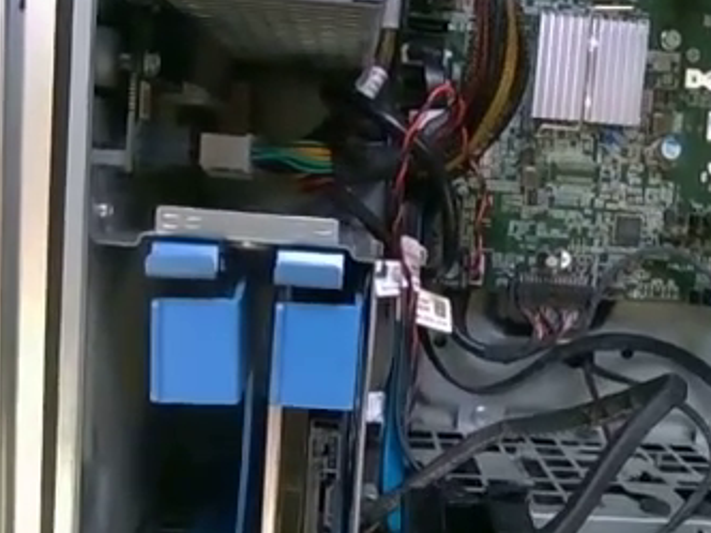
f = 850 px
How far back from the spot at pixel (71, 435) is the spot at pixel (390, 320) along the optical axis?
Approx. 3.4 in
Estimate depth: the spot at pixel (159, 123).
Approx. 8.8 in
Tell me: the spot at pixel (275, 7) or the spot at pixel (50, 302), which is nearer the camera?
The spot at pixel (275, 7)
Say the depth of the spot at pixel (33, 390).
Approx. 14.3 in
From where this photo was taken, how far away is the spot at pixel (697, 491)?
Approx. 10.9 in
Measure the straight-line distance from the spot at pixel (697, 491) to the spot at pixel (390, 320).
Approx. 4.6 in
